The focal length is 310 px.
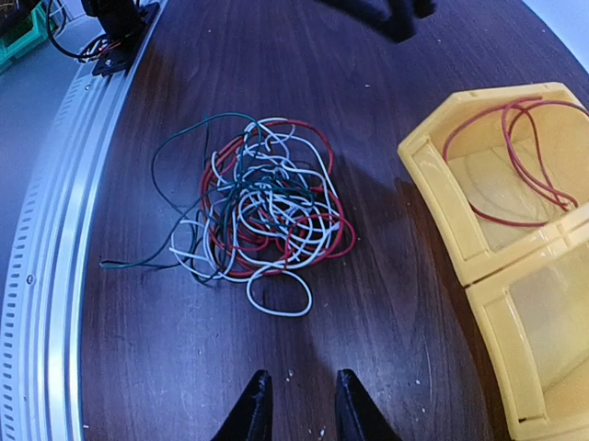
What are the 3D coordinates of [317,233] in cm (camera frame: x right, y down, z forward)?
(1.3, 1.1, 22.1)

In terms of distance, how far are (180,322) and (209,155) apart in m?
0.152

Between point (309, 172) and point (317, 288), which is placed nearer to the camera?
point (317, 288)

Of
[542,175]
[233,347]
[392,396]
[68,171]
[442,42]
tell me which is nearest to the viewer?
[392,396]

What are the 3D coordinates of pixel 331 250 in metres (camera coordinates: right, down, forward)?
(0.022, 0.022, 0.212)

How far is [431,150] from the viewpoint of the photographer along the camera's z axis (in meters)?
0.214

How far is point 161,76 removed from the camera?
0.342 metres

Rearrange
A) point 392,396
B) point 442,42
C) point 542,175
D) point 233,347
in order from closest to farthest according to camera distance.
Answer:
point 392,396 < point 233,347 < point 542,175 < point 442,42

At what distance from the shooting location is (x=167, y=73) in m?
0.343

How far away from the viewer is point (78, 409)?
186 millimetres

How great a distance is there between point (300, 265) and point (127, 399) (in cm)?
17.7

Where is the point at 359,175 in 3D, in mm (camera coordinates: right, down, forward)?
(51, -36, 260)

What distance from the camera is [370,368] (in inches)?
7.72

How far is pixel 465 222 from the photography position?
19.1 cm

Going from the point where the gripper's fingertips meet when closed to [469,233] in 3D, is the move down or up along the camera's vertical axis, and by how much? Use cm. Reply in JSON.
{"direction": "up", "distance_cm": 4.4}

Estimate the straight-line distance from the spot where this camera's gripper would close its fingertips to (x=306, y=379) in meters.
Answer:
0.119

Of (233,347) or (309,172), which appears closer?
(233,347)

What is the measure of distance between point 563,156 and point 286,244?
27.9 centimetres

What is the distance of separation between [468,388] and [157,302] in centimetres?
24.7

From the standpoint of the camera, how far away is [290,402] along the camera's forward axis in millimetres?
190

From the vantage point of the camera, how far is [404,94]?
298mm

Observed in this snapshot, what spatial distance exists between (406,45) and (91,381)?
0.491 meters

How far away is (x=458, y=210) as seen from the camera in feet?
0.642

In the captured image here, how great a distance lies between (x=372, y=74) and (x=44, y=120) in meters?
0.455

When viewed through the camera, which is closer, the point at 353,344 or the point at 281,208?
the point at 353,344

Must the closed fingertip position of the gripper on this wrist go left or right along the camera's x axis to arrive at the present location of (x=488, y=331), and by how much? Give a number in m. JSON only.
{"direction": "right", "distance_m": 0.122}

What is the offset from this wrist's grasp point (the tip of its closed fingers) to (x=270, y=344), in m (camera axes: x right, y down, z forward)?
(-0.022, 0.035, 0.116)
